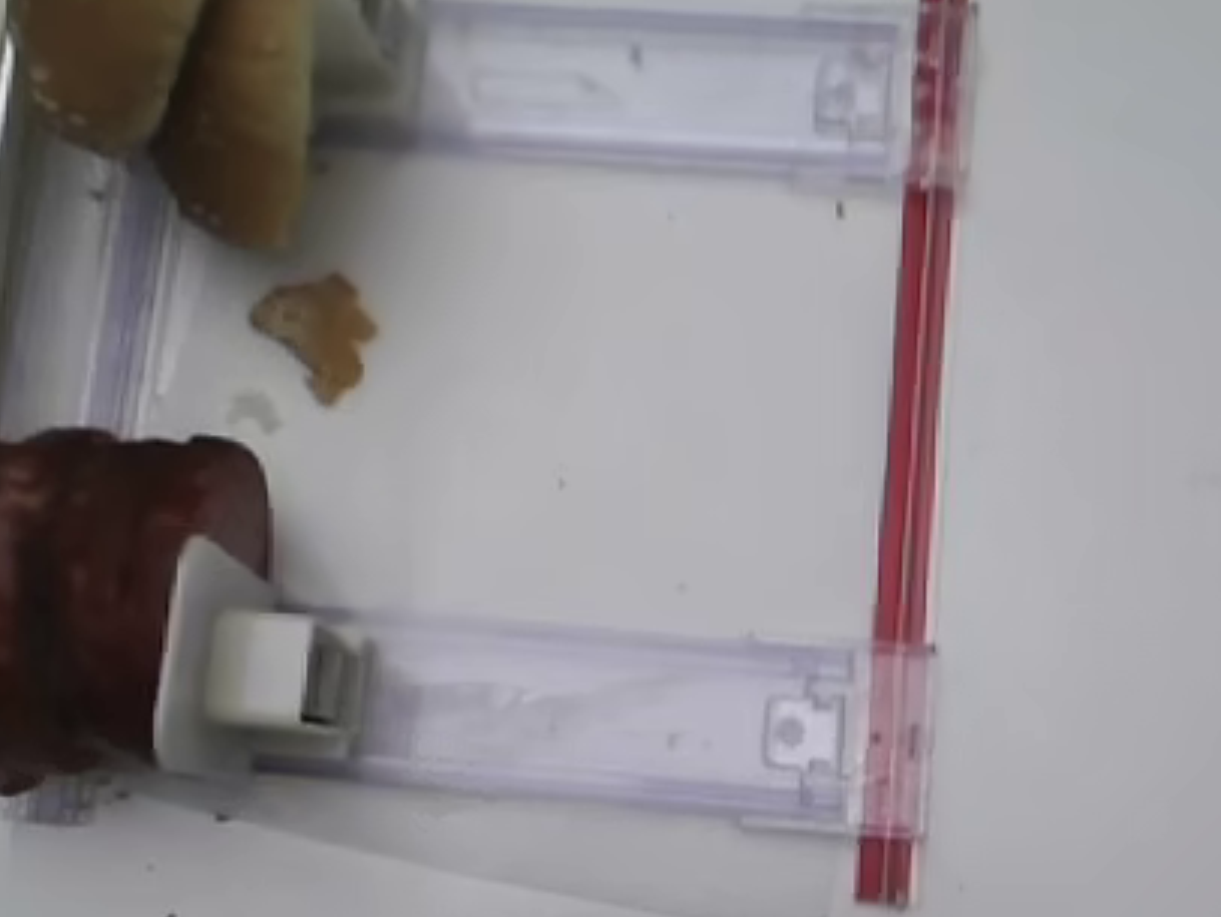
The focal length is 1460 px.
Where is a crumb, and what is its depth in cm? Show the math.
Position in the image: (320, 323)
Opposite edges: (286, 286), (363, 374)
Span in pixels = √((363 - 286)² + (374 - 286)²) = 117 px
Real span ≈ 2.5 cm
Depth = focal length · real span / span in pixels = 1460 · 2.5 / 117 = 31.2 cm
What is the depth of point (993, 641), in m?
0.288
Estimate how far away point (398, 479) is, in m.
0.298
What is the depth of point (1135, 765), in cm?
28.4
